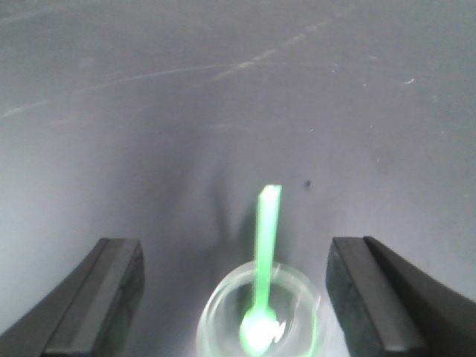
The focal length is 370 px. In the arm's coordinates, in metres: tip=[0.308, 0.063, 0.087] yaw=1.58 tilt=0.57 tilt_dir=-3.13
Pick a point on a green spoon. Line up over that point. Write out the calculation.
Green spoon: pixel (258, 323)
Spot straight below the gripper: (234, 251)
Gap right in the image ≈ 0.013 m
Gap up in the image ≈ -0.036 m
Image right, in the arm's axes = (cos(yaw), sin(yaw)) = (cos(1.58), sin(1.58)) = (-0.009, 1.000)
Image up, in the arm's axes = (-sin(yaw), cos(yaw)) = (-1.000, -0.009)
Move = gap right · image right + gap up · image up = 0.013 · (-0.009, 1.000) + (-0.036) · (-1.000, -0.009) = (0.036, 0.013) m
New position = tip + move = (0.308, 0.063) + (0.036, 0.013) = (0.344, 0.076) m
Length of the move = √(0.036² + 0.013²) = 0.038 m
Lined up to begin with (within 0.02 m)? 0.038 ≥ 0.02, so no
